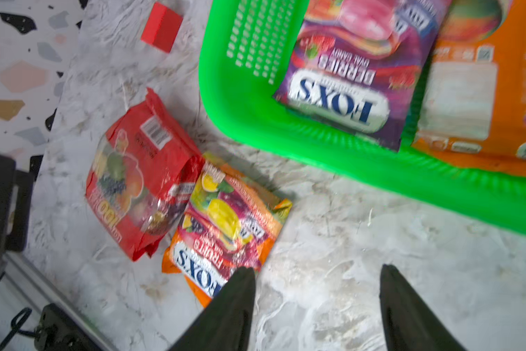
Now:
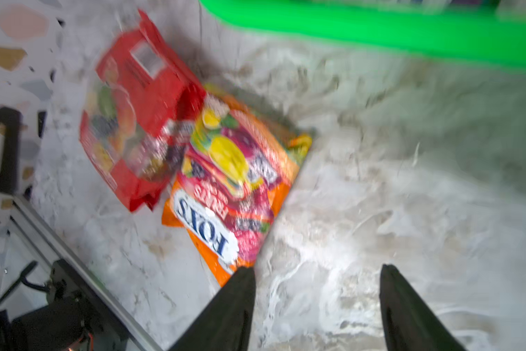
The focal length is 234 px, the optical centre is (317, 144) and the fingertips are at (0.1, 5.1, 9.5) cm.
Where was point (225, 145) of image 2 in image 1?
[221, 206]
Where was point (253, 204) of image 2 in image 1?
[245, 257]
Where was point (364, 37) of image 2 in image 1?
[325, 160]
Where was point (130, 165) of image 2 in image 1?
[136, 221]
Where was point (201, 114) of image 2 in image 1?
[201, 178]
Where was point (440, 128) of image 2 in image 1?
[386, 199]
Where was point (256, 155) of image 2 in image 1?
[247, 216]
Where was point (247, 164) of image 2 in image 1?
[240, 223]
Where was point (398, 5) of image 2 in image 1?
[351, 121]
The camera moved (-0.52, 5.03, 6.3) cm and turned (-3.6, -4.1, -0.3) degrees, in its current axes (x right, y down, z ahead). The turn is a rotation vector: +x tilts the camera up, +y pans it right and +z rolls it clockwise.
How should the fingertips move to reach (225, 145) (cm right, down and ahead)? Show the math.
Same point in image 1: (221, 206)
Lens distortion: small, but non-square pixels can throw off triangulation
Depth ≈ 22.8 cm
Right of the camera = (x − centre x) × depth / focal length = (225 − 317) × 22.8 / 234 = -9.0 cm
Down from the camera = (y − centre y) × depth / focal length = (145 − 144) × 22.8 / 234 = 0.1 cm
Offset = (right, down, depth) − fingertips = (-9.0, 0.1, 22.8) − (0.1, 5.1, 9.5) = (-9.1, -5.0, 13.3) cm
Would the fingertips close on that exact spot? no
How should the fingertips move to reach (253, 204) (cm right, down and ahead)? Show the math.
Same point in image 1: (245, 257)
Lens distortion: small, but non-square pixels can throw off triangulation
Depth ≈ 21.7 cm
Right of the camera ≈ -5.9 cm
Down from the camera ≈ 5.2 cm
Offset = (right, down, depth) − fingertips = (-5.9, 5.2, 21.7) − (0.1, 5.1, 9.5) = (-6.0, 0.1, 12.2) cm
Would the fingertips close on that exact spot? no
